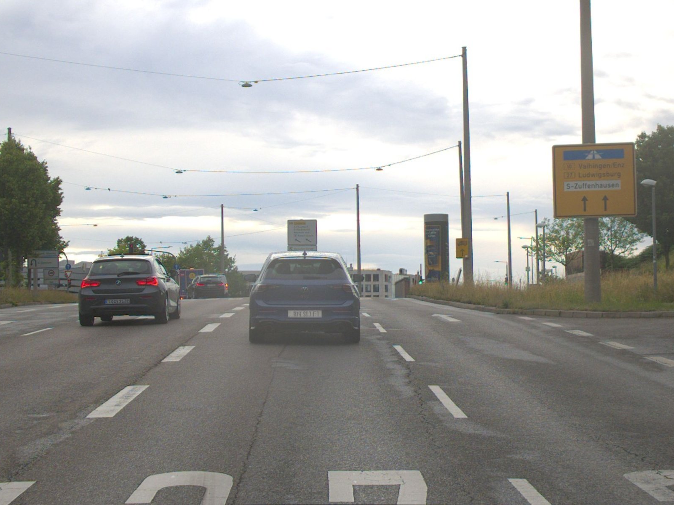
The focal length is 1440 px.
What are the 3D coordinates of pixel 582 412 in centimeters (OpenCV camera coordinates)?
(225, 146, 1323)

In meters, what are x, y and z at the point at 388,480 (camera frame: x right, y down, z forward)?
(0.33, 1.48, 9.44)

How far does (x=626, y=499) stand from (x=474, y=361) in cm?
1051

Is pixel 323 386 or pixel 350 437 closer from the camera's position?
pixel 350 437

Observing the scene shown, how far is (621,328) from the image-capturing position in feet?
83.0

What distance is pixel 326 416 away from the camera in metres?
13.0

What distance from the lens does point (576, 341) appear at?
895 inches

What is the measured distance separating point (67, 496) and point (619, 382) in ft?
28.9

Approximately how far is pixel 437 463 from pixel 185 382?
255 inches

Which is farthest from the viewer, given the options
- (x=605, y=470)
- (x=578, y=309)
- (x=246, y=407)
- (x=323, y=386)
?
(x=578, y=309)

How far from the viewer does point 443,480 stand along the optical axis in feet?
30.2

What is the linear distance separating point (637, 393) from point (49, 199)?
210ft

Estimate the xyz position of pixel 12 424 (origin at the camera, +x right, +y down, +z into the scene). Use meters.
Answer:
(-2.87, 1.51, 12.77)

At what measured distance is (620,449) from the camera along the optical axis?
10939 millimetres

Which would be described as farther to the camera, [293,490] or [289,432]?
[289,432]

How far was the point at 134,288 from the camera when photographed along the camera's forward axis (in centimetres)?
2805

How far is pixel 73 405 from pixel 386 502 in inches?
242

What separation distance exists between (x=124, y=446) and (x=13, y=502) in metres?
2.39

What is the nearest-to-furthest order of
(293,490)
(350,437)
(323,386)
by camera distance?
(293,490) → (350,437) → (323,386)

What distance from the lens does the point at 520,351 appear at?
68.7ft

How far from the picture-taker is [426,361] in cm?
1919

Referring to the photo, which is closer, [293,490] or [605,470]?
[293,490]

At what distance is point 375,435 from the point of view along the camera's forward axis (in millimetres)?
11916
